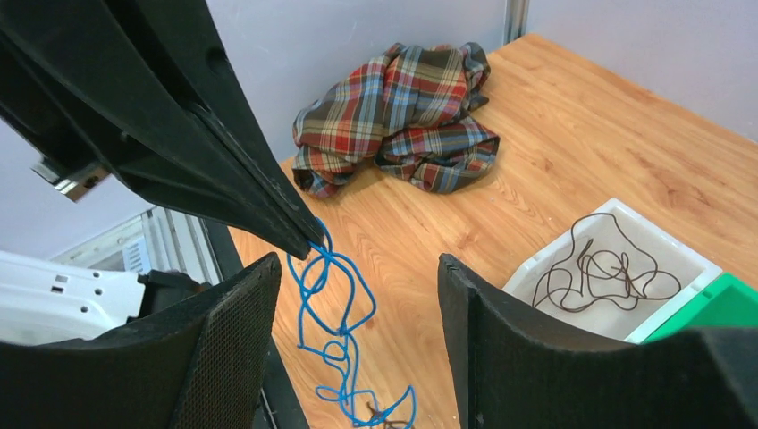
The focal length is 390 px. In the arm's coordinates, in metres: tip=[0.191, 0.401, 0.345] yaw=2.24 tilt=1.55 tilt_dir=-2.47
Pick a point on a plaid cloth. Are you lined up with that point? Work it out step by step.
Plaid cloth: at (391, 116)
Spot straight below the gripper: (421, 427)
Offset right in the picture ≈ -0.010 m
Offset up in the picture ≈ 0.379 m
Picture right, in the arm's axes = (cos(yaw), sin(yaw)) = (cos(2.24), sin(2.24)) = (-0.620, 0.784)
Picture up, in the arm's axes = (-sin(yaw), cos(yaw)) = (-0.784, -0.620)
Move = offset right · picture right + offset up · picture up = -0.010 · (-0.620, 0.784) + 0.379 · (-0.784, -0.620) = (-0.291, -0.243) m
Goal = tip + move = (0.191, 0.401) + (-0.291, -0.243) = (-0.100, 0.158) m
Length of the move = √((-0.291)² + (-0.243)²) = 0.379 m
Lined up (within 0.02 m)? 0.379 ≥ 0.02, so no
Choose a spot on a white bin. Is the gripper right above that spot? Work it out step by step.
White bin: at (606, 321)
Spot straight below the gripper: (421, 427)
Offset right in the picture ≈ 0.214 m
Offset up in the picture ≈ 0.098 m
Picture right, in the arm's axes = (cos(yaw), sin(yaw)) = (cos(2.24), sin(2.24)) = (-0.620, 0.784)
Picture up, in the arm's axes = (-sin(yaw), cos(yaw)) = (-0.784, -0.620)
Move = offset right · picture right + offset up · picture up = 0.214 · (-0.620, 0.784) + 0.098 · (-0.784, -0.620) = (-0.210, 0.107) m
Goal = tip + move = (0.191, 0.401) + (-0.210, 0.107) = (-0.019, 0.508) m
Length of the move = √((-0.210)² + 0.107²) = 0.236 m
Lined up (within 0.02 m)? 0.236 ≥ 0.02, so no
